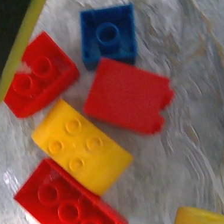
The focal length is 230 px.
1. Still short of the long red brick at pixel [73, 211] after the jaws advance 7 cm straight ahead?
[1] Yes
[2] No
2
